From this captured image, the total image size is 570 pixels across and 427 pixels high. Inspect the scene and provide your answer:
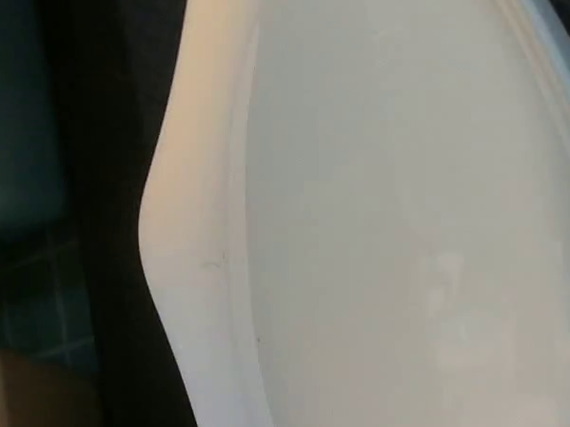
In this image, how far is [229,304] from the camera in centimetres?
25.4

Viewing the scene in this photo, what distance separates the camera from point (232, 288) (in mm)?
254

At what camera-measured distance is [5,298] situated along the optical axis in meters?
0.45

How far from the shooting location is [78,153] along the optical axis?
40.6 cm

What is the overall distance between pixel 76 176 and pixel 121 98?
42 mm

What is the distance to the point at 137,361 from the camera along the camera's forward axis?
37.3 centimetres

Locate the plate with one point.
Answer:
(422, 254)

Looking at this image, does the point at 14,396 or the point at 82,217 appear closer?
the point at 14,396

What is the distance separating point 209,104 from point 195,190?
2.7 centimetres

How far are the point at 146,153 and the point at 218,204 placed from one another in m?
0.13

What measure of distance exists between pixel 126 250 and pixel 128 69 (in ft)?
0.27

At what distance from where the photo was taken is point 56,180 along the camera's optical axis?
39.8 cm

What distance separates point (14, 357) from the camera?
32.5cm

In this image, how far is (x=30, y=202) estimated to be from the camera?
0.38 m

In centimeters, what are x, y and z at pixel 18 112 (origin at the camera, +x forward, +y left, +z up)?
(38.2, 11.5, 4.3)

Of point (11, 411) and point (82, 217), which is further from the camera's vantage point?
point (82, 217)

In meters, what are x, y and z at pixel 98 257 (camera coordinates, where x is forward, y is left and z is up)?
(0.392, 0.084, -0.020)
